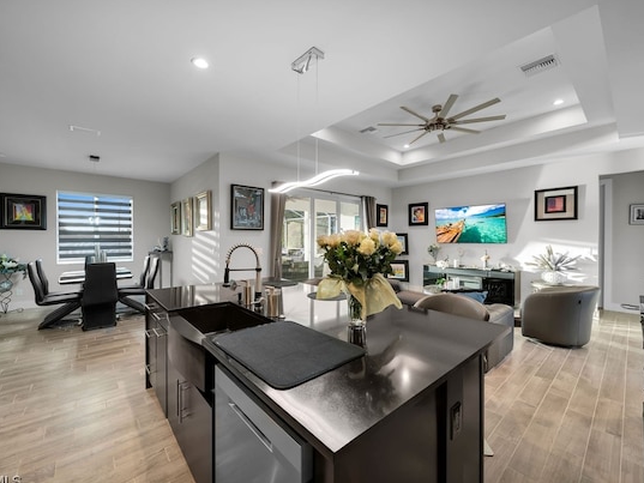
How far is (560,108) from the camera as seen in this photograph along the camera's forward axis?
3.74 meters

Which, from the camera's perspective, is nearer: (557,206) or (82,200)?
(557,206)

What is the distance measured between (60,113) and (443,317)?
4.04 m

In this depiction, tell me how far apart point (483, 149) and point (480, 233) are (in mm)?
1659

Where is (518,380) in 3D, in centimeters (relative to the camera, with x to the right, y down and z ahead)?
(180, 127, 262)

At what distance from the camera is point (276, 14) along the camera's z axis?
1670 mm

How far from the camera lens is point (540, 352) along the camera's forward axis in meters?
3.23

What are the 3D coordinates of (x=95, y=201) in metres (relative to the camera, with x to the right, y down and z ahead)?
(-4.77, -0.83, 6.05)

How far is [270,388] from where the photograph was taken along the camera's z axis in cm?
86

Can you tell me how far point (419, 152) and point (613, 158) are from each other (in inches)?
110

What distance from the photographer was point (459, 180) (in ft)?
19.5

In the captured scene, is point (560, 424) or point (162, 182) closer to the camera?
point (560, 424)

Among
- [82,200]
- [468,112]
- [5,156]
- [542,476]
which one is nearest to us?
[542,476]

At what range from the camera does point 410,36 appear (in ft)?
5.96

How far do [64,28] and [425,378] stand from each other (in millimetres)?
2733

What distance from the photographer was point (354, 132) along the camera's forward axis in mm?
4573

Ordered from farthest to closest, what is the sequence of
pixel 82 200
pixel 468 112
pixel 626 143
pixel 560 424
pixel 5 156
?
pixel 82 200 > pixel 5 156 > pixel 626 143 > pixel 468 112 > pixel 560 424

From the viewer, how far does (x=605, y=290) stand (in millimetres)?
5006

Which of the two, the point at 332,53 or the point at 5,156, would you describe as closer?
the point at 332,53

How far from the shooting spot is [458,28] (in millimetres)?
1728

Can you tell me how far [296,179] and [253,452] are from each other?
4.75 meters

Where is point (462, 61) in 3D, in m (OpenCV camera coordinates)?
(0.99, -1.27, 2.03)

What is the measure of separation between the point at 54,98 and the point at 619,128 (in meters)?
5.80
